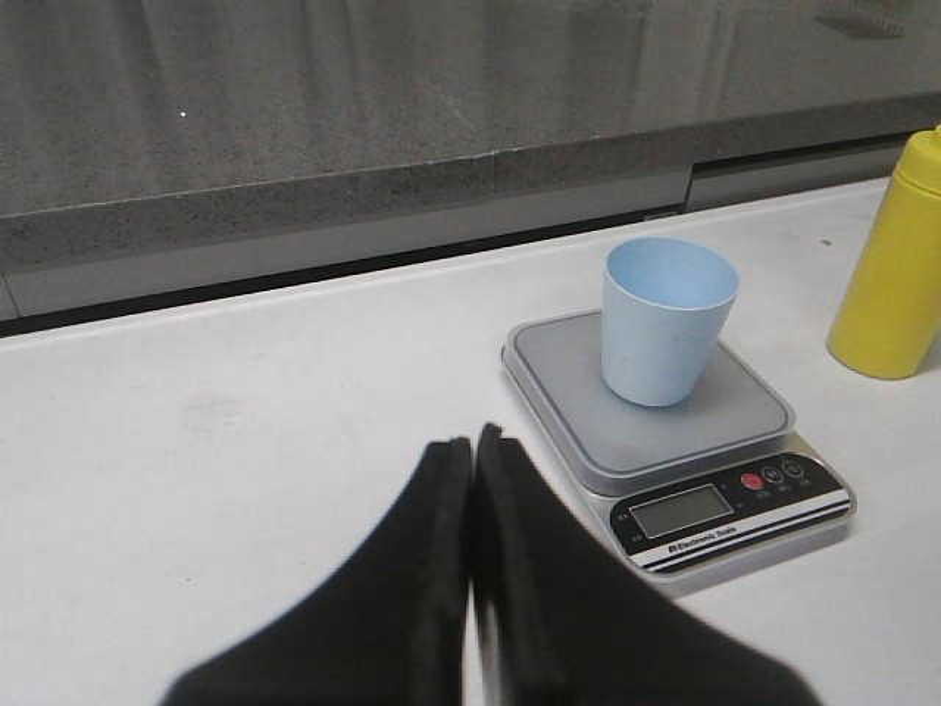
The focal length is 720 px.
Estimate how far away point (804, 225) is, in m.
0.705
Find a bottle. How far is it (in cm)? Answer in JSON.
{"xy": [887, 322], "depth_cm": 49.6}
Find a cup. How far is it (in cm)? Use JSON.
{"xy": [671, 287], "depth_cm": 44.2}
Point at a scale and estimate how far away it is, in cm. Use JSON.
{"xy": [703, 489], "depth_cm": 41.1}
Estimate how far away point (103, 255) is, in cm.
52.4
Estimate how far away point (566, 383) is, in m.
0.456
